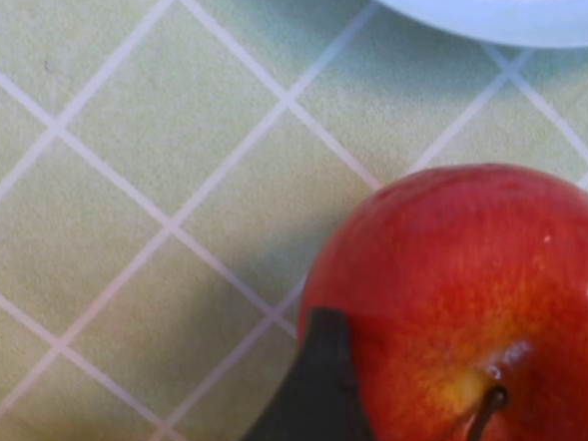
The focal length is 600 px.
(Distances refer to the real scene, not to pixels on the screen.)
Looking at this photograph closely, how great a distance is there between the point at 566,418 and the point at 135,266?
115 mm

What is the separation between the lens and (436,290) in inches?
4.28

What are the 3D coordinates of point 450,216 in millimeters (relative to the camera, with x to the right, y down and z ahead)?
(29, -1, 113)

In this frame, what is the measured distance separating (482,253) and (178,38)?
0.323ft

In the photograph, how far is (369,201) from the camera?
130 millimetres

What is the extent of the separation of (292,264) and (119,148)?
0.192 feet

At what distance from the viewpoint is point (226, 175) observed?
16.9cm

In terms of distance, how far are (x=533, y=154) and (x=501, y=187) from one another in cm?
6.7

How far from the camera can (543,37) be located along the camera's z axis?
152mm

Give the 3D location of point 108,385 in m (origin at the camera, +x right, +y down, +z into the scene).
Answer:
(-0.055, 0.049, 0.178)

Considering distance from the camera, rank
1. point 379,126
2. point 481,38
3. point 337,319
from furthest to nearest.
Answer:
point 379,126, point 481,38, point 337,319

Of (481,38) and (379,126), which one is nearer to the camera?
(481,38)

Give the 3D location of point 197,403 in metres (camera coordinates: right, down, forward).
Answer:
(-0.029, 0.055, 0.182)

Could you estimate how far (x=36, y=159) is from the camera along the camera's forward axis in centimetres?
16.3

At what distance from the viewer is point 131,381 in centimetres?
17.8

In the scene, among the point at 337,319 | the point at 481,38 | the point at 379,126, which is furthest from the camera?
the point at 379,126

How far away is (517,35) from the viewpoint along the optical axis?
15.2 cm

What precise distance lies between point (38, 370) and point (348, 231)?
4.24 inches

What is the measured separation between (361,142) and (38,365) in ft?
0.372

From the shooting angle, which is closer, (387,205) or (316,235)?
(387,205)

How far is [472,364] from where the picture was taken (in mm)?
111

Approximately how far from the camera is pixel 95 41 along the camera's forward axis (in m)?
0.159

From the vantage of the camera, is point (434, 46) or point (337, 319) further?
point (434, 46)
